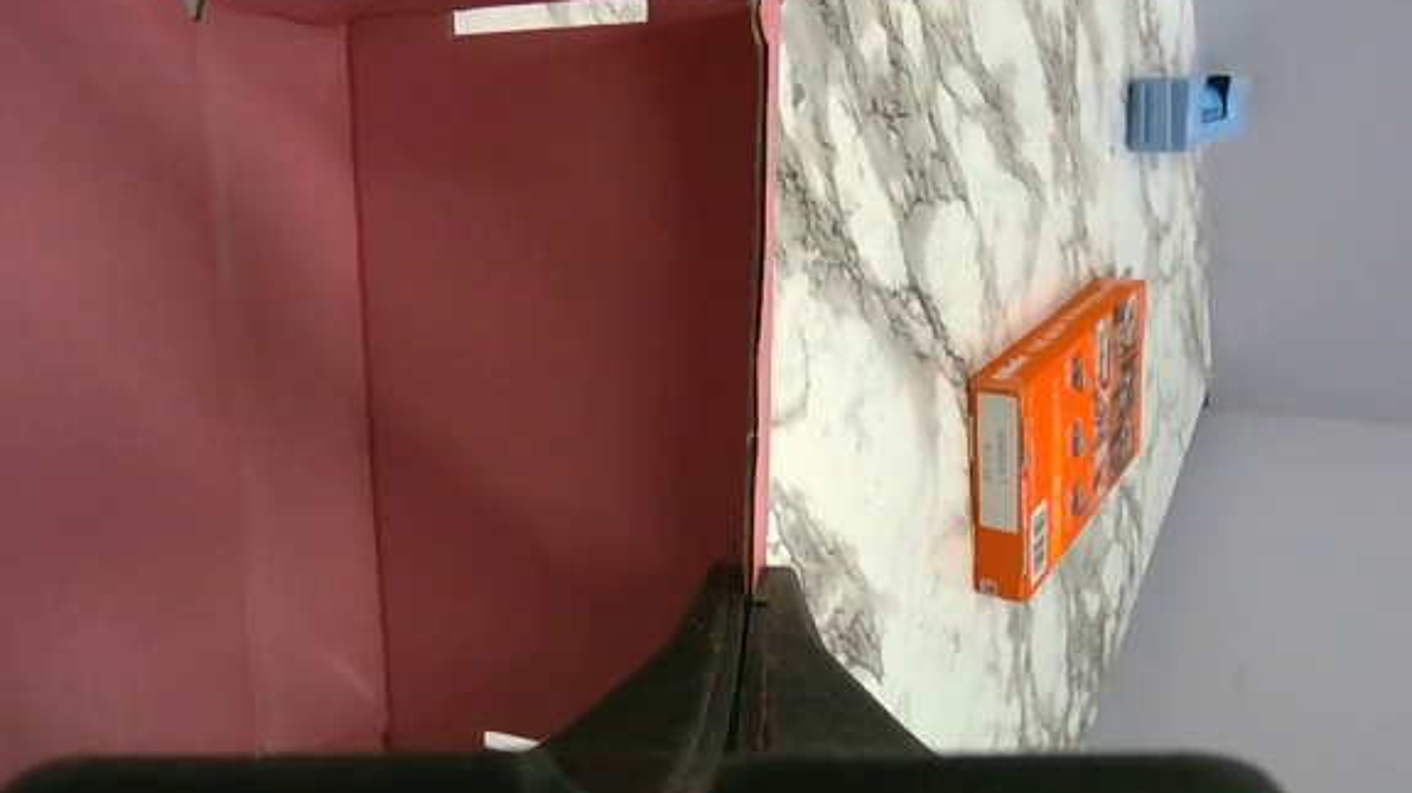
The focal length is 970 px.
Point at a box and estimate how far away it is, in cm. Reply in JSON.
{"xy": [1057, 406], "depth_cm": 40.6}
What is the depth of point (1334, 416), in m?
0.786
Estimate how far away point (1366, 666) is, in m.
0.635
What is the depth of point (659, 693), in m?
0.095
